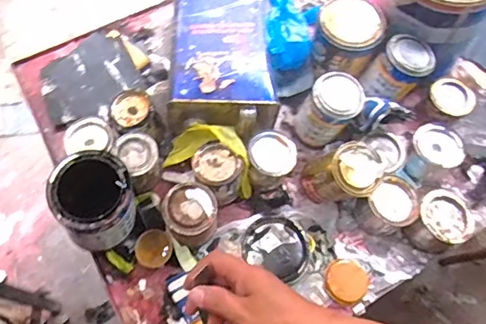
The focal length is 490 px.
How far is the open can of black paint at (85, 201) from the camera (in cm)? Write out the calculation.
Opposite edges: (91, 150), (91, 252)
Real size ≈ 14.0 cm
Size in pixels = 252 − 150 = 102 px
Depth = focal length × real size ÷ size in pixels = 490 × 14.0 ÷ 102 = 67.3 cm
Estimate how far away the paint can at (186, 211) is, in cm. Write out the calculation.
Opposite edges: (193, 181), (193, 249)
Real size ≈ 9.8 cm
Size in pixels = 249 − 181 = 68 px
Depth = focal length × real size ÷ size in pixels = 490 × 9.8 ÷ 68 = 70.6 cm
